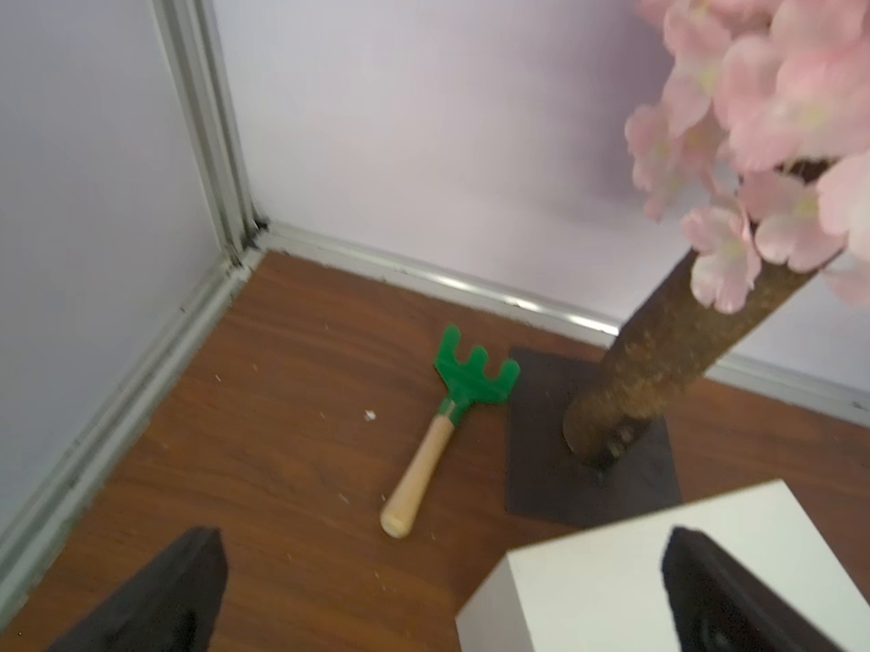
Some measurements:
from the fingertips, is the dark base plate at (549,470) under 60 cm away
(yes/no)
yes
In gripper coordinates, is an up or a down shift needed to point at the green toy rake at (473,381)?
down
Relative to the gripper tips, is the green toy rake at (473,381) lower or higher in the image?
higher
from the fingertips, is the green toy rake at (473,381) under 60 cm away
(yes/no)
yes
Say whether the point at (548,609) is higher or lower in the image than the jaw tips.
lower
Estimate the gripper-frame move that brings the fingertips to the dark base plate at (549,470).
9.0 cm to the right; 21.3 cm down; 19.9 cm forward
